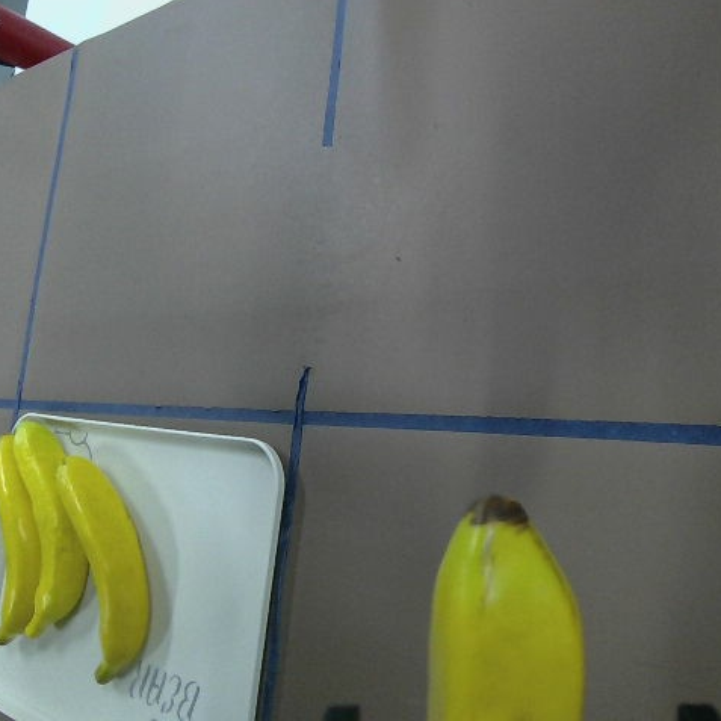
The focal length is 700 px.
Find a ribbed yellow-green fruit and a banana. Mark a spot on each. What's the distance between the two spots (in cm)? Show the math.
Ribbed yellow-green fruit: pixel (18, 528), depth ≈ 61.3 cm
Banana: pixel (99, 516), depth ≈ 56.1 cm
Offset across the image ≈ 10.0 cm
Depth offset = 61.3 − 56.1 = 5.2 cm
Distance = √(offset across the image² + depth offset²) = √(10.0² + 5.2²) = 11.3 cm
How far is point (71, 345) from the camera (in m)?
0.687
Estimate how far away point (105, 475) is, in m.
0.616
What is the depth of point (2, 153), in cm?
84.7
